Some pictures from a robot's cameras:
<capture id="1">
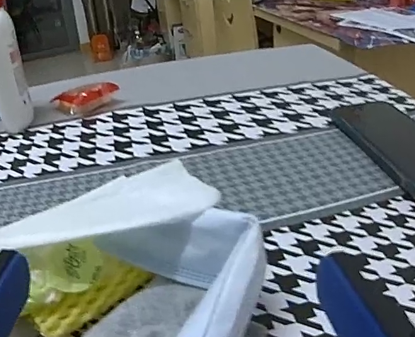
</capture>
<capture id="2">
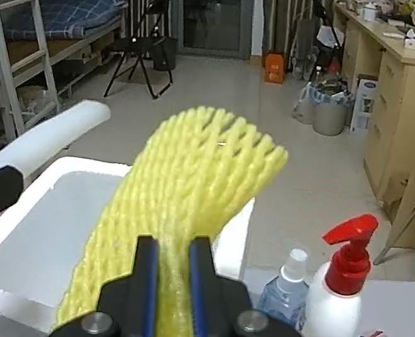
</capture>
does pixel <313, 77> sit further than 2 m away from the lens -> yes
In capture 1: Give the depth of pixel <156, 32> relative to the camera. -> 2.867 m
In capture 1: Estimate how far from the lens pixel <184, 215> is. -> 0.179 m
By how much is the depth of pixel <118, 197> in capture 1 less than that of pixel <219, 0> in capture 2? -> 3.336 m
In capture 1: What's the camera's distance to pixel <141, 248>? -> 0.191 m
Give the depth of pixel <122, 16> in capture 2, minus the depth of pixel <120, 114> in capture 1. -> 2.956 m
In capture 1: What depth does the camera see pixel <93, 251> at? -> 0.195 m
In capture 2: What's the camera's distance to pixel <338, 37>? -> 2.813 m
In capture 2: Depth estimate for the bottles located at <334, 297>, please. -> 0.232 m
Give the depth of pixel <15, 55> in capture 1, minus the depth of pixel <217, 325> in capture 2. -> 0.303 m
